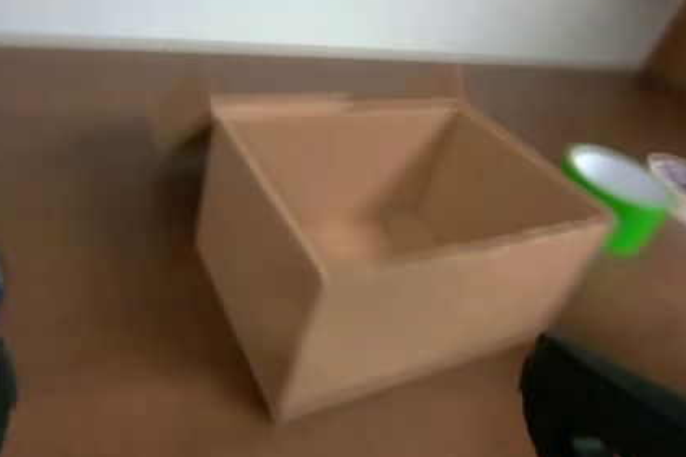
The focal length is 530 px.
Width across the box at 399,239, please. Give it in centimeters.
21.8 centimeters
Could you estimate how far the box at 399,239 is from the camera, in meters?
0.398 meters
